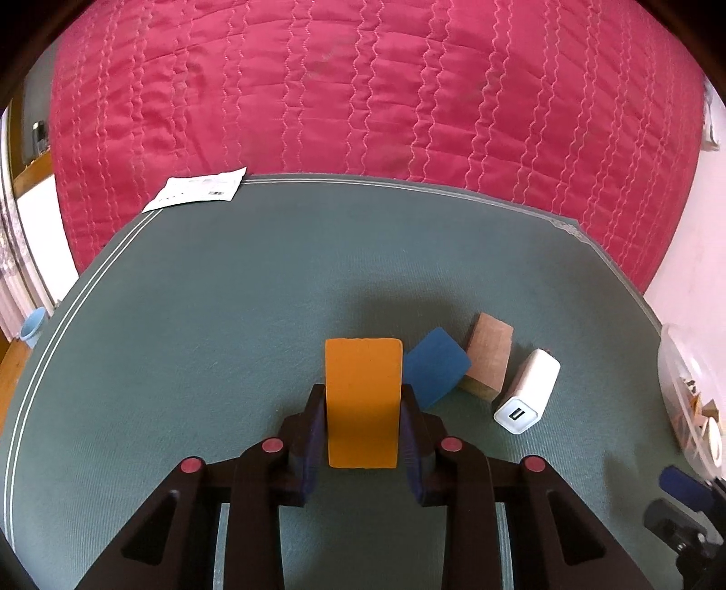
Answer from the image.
What depth does the camera see the orange block at (363, 400) at? Give it in metres.
The distance from the camera to the orange block at (363, 400) comes out to 0.106 m.
What depth does the camera see the green mat at (227, 295) at? Give it in metres.
The distance from the camera to the green mat at (227, 295) comes out to 0.191 m.
What depth does the camera see the point at (167, 158) at? Give it in metres.
The distance from the camera to the point at (167, 158) comes out to 0.332 m.
What depth does the camera see the point at (333, 483) at? Give it in metres.
The distance from the camera to the point at (333, 483) comes out to 0.114 m.
What depth does the camera see the point at (496, 346) at? Give it in metres.
The distance from the camera to the point at (496, 346) comes out to 0.164 m.
What depth does the camera see the point at (321, 532) at? Give it in metres.
The distance from the camera to the point at (321, 532) comes out to 0.096 m.
